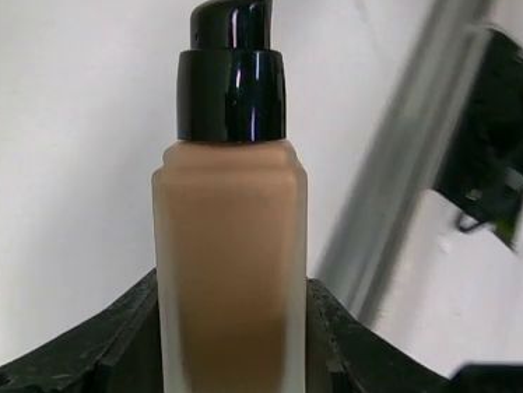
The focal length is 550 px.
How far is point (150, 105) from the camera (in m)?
0.407
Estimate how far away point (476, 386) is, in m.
0.037
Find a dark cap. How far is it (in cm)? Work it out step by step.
Position in the image: (232, 99)
Opposite edges: (179, 67), (283, 67)
Span in pixels = 283 − 179 = 104 px
True span ≈ 2.2 cm
Depth = focal length × true span / span in pixels = 550 × 2.2 / 104 = 11.6 cm
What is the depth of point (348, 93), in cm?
48.6
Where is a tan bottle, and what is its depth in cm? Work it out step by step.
Position in the image: (228, 185)
Opposite edges: (154, 222), (305, 222)
Span in pixels = 305 − 154 = 151 px
True span ≈ 3.1 cm
Depth = focal length × true span / span in pixels = 550 × 3.1 / 151 = 11.3 cm
